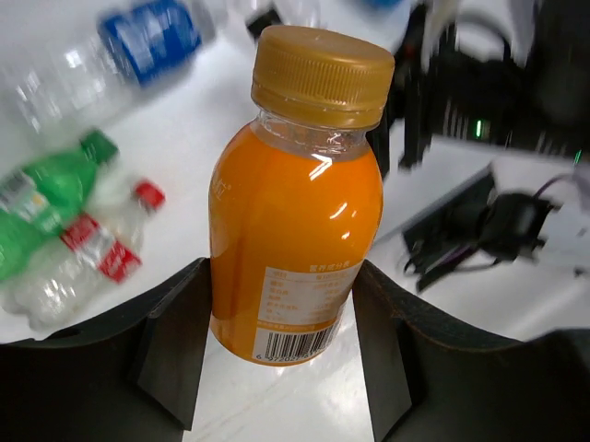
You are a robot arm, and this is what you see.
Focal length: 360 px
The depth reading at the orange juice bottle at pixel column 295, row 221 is 9.7 centimetres.
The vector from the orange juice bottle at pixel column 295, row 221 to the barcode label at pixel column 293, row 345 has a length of 5.5 centimetres.
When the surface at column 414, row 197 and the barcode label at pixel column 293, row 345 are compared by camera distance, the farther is the surface at column 414, row 197.
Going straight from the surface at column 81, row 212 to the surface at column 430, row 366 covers 33.6 centimetres.
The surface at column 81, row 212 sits 31.7 centimetres from the camera.
